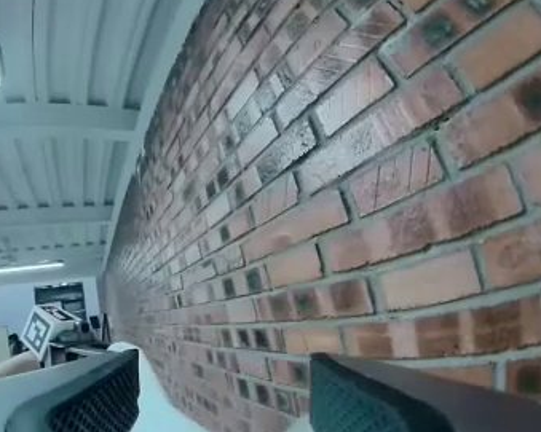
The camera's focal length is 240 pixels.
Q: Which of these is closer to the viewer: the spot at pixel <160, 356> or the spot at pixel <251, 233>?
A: the spot at pixel <251, 233>
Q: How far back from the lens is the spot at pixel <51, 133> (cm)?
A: 102.8 centimetres
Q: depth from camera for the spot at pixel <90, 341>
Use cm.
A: 28.0 centimetres
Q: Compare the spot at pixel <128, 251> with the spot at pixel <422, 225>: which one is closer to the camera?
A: the spot at pixel <422, 225>
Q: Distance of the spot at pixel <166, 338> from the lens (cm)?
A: 91.1 centimetres
